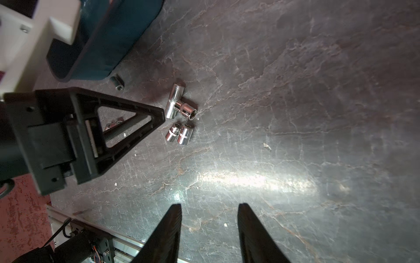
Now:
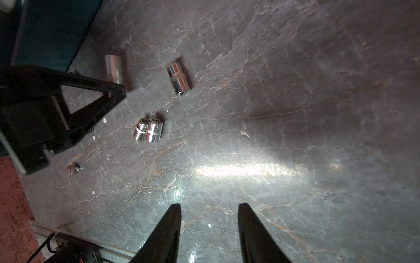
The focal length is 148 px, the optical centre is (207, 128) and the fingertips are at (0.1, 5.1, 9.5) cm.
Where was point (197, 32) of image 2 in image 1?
[233, 57]
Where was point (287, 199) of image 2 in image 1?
[301, 207]
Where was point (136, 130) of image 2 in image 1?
[168, 132]
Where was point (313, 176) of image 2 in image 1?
[326, 189]
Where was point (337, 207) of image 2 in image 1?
[346, 218]
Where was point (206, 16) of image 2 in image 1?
[243, 45]
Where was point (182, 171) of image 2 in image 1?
[205, 173]
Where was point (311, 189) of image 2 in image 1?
[323, 201]
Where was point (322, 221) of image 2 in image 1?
[332, 230]
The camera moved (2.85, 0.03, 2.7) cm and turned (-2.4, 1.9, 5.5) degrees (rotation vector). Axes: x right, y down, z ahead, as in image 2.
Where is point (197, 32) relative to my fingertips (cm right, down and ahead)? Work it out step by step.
In image 1: (233, 57)
Lens distortion: small
Without the rotation = (233, 57) rotated by (2.4, -1.9, -5.5) degrees = (221, 48)
Shift in x = 221 - 197 = 24 px
Pixels from centre = 221 - 207 = 14 px
Depth = (focal length * move right - pixels from centre * move ahead) / shift = (148 * 2.85 - 14 * 2.7) / 24 = (421.8 - 37.8) / 24 = 384 / 24 = 16.0 cm
Right of the camera: about -1.0 cm
Down from the camera: about -9.7 cm
Offset = (right, down, depth) - fingertips = (-1.0, -9.7, 16.0) - (0.1, 5.1, 9.5) = (-1.1, -14.8, 6.5) cm
Would the fingertips close on that exact spot? no
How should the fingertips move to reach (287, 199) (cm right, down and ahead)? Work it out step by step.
In image 1: (301, 207)
Lens distortion: small
Without the rotation = (301, 207) rotated by (2.4, -1.9, -5.5) degrees = (299, 189)
Shift in x = 299 - 287 = 12 px
Pixels from centre = 299 - 207 = 92 px
Depth = (focal length * move right - pixels from centre * move ahead) / shift = (148 * 2.85 - 92 * 2.7) / 12 = (421.8 - 248.4) / 12 = 173.4 / 12 = 14.5 cm
Right of the camera: about 8.0 cm
Down from the camera: about 6.5 cm
Offset = (right, down, depth) - fingertips = (8.0, 6.5, 14.5) - (0.1, 5.1, 9.5) = (7.9, 1.4, 5.0) cm
Would the fingertips close on that exact spot? no
